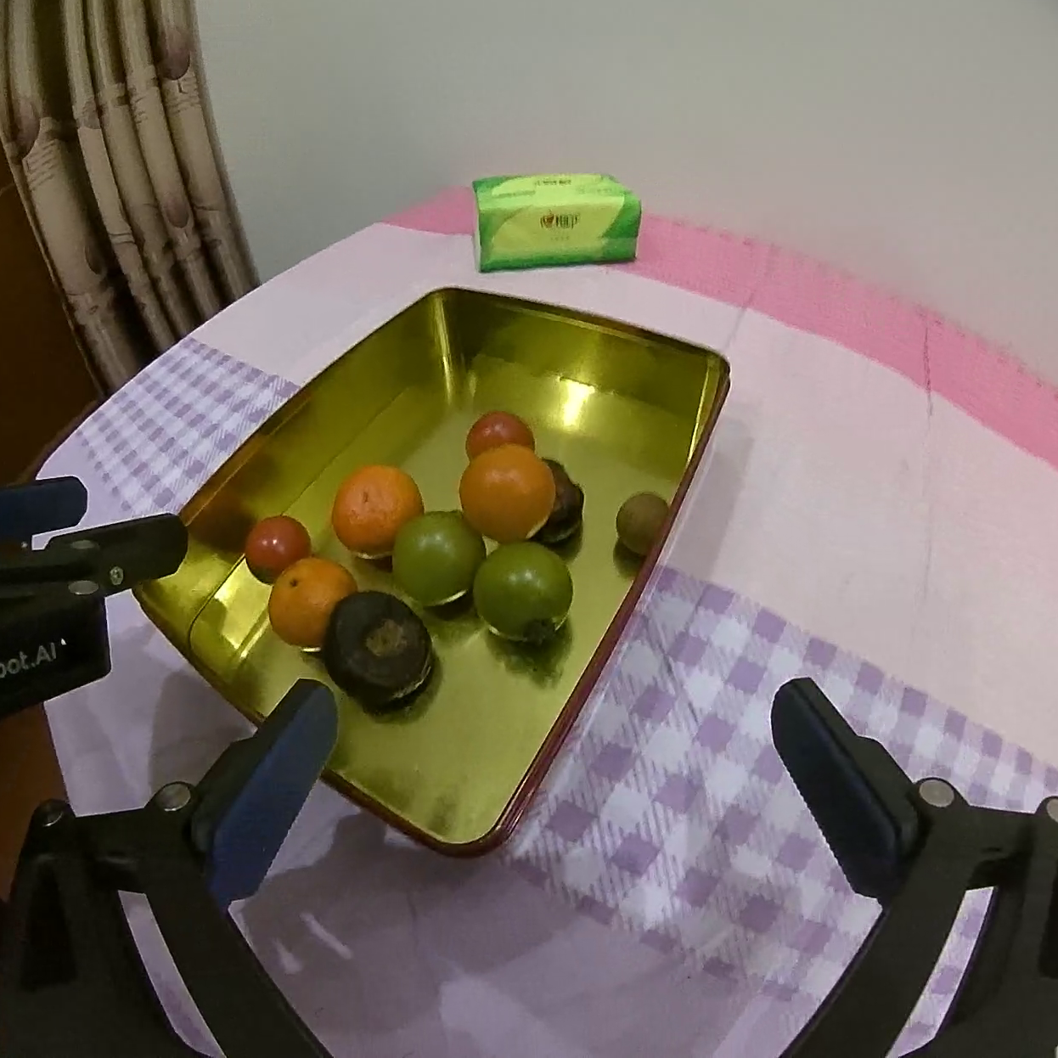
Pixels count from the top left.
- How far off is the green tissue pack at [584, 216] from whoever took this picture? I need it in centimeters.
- 35.0 centimeters or so.
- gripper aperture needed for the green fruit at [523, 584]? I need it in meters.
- 0.033 meters
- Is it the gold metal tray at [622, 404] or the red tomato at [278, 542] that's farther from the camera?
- That's the gold metal tray.
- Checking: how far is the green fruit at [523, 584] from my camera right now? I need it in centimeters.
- Maybe 16.8 centimeters.
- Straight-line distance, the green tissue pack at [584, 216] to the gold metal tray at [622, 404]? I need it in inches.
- Straight line: 7.6 inches.
